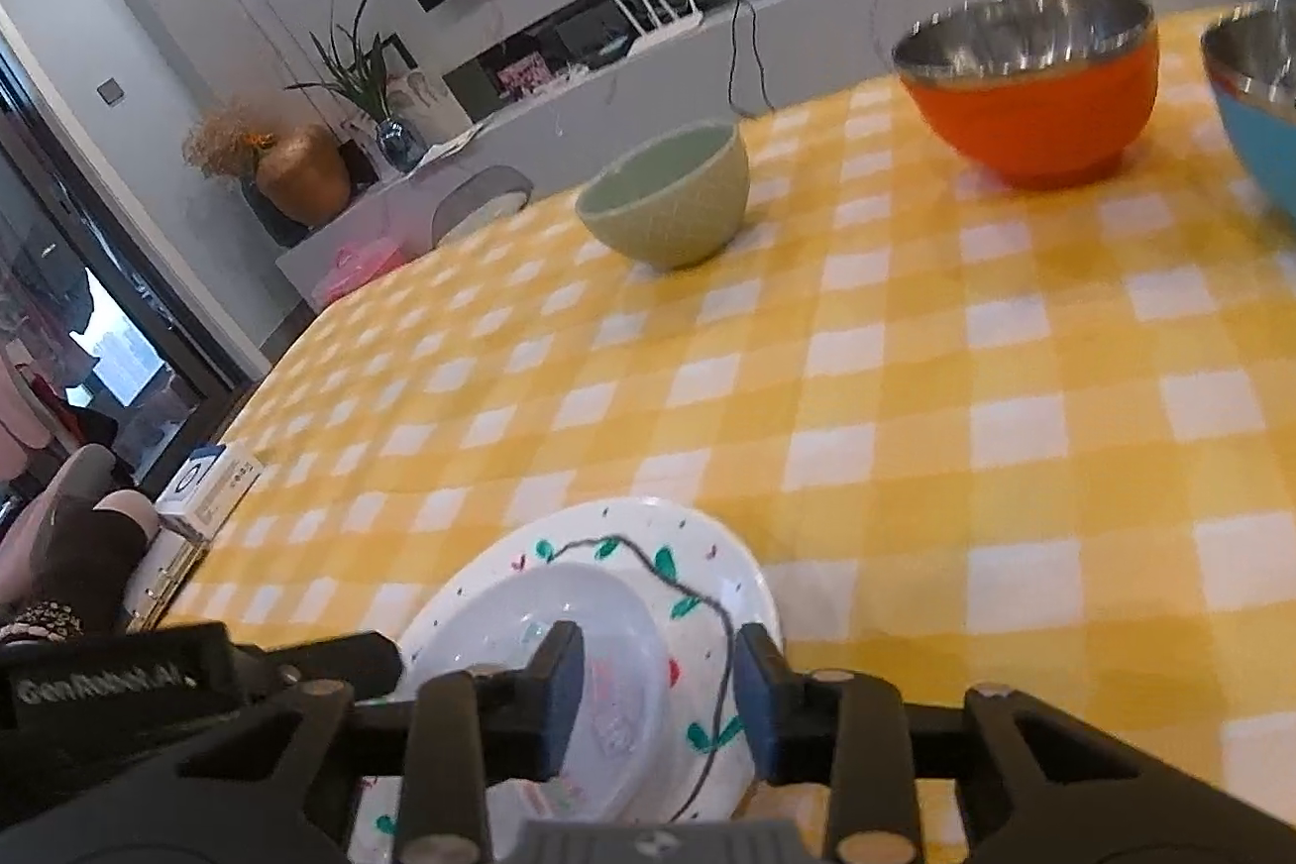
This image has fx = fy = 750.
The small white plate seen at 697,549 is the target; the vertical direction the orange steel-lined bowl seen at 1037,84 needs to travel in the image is down.
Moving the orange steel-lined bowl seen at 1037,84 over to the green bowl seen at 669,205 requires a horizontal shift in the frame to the left.
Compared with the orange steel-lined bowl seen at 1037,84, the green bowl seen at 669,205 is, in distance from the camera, farther.
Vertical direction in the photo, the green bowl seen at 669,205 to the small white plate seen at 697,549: down.
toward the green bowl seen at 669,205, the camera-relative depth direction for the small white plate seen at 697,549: farther
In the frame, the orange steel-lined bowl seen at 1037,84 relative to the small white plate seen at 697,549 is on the right.
